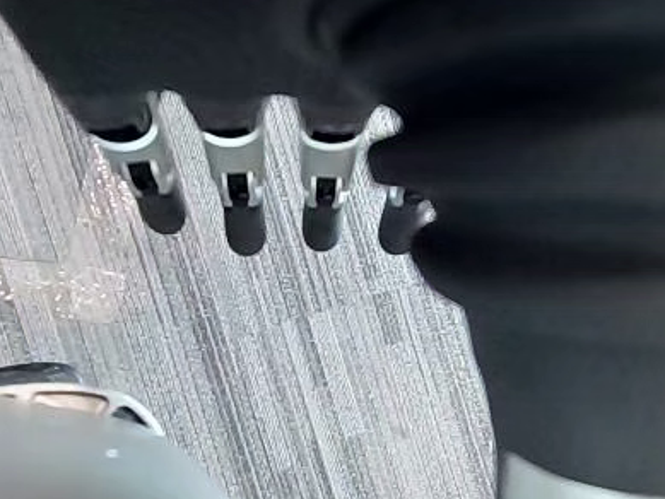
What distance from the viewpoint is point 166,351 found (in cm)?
52.8

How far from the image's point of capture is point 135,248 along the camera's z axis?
1.752 ft

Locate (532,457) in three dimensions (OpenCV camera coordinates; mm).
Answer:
(27, 28, 69)

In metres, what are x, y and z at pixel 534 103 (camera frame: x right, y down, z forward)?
(0.020, -0.014, 0.055)

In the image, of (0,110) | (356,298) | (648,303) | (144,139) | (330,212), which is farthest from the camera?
(356,298)

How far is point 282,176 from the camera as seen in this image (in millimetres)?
622

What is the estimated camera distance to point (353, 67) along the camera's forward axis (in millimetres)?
68

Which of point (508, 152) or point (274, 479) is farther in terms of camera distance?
point (274, 479)

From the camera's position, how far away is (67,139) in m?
0.526

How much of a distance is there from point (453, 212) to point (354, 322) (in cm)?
56.9

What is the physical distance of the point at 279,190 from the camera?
0.618m

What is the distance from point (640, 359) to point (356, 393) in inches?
22.74

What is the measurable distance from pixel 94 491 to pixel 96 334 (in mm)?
392

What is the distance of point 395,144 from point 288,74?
0.083ft

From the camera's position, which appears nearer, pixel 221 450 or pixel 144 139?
pixel 144 139

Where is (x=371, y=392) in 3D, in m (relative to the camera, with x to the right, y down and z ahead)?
(0.048, 0.176, 0.620)

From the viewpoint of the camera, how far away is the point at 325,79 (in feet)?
0.267

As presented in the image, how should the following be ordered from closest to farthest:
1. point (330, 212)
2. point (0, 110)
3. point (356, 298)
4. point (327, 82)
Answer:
point (327, 82)
point (330, 212)
point (0, 110)
point (356, 298)

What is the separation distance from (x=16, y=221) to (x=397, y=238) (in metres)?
0.454

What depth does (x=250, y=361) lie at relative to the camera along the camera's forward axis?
56.3 centimetres

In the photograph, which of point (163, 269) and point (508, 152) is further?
point (163, 269)

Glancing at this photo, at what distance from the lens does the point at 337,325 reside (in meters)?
0.617
